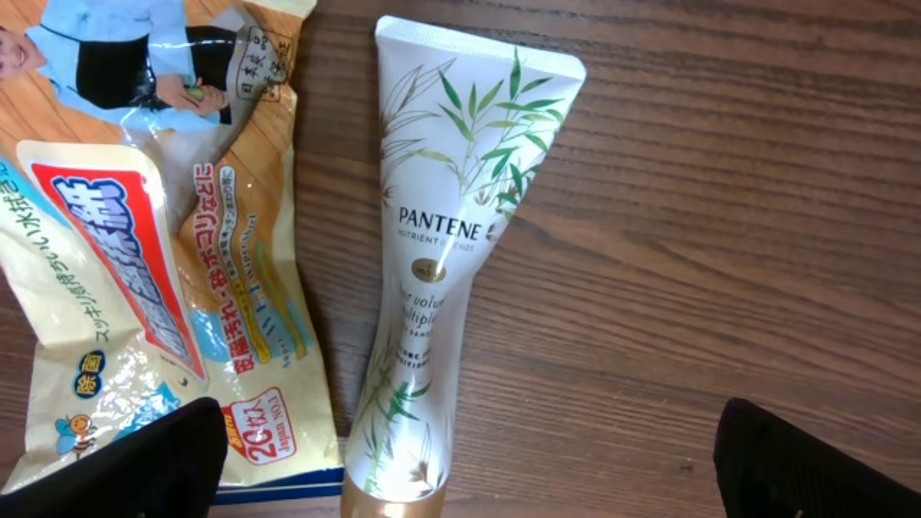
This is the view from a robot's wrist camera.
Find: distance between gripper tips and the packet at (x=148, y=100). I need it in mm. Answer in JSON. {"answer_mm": 132}
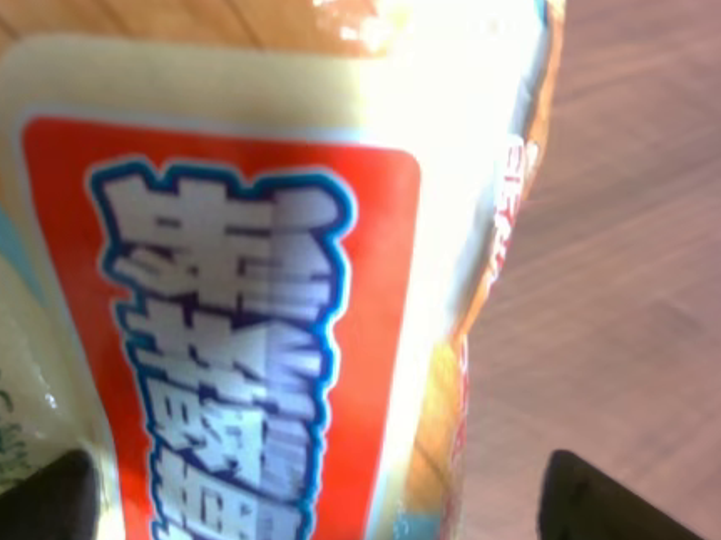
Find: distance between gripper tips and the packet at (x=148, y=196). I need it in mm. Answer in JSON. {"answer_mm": 56}
